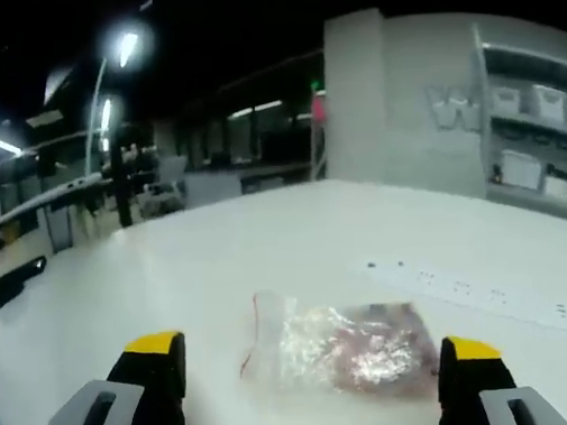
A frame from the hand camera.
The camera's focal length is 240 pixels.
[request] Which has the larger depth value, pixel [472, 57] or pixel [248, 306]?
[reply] Pixel [472, 57].
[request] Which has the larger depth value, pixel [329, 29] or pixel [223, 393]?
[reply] Pixel [329, 29].
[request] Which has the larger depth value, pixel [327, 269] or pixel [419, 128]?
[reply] Pixel [419, 128].
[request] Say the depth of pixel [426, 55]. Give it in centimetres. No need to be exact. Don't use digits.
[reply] One hundred sixty-two centimetres.
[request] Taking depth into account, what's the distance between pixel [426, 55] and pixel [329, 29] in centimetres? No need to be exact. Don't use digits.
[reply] One hundred fourteen centimetres.
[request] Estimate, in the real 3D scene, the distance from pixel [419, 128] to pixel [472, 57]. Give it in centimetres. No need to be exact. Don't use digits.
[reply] Ninety-nine centimetres.
